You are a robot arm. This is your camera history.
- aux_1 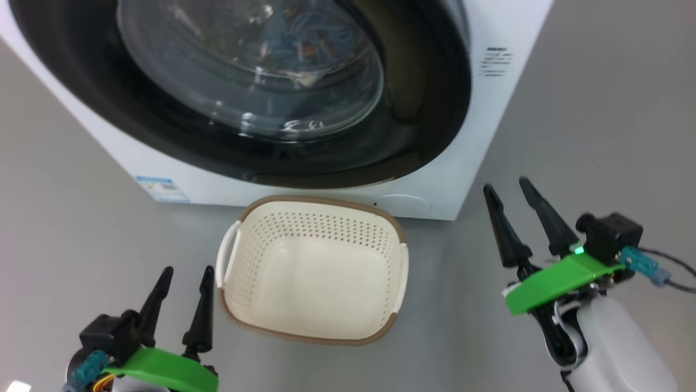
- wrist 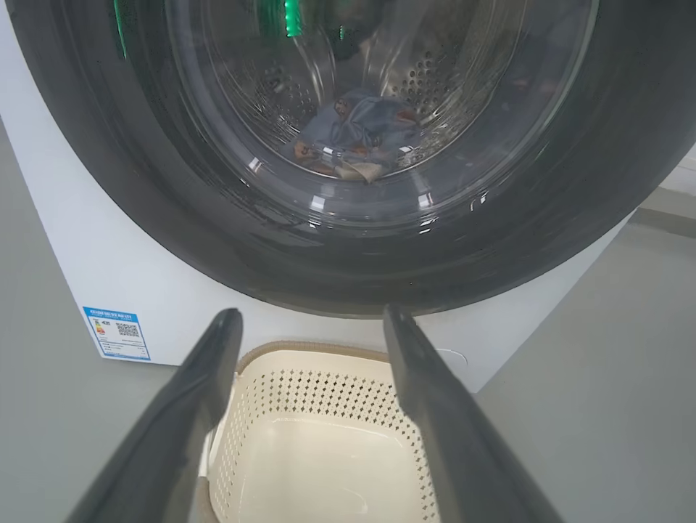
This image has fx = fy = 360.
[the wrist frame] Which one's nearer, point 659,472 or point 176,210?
Point 176,210, I think.
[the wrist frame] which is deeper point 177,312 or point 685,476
Point 685,476, it's more distant.
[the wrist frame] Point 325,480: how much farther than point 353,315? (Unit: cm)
8.5 cm behind.
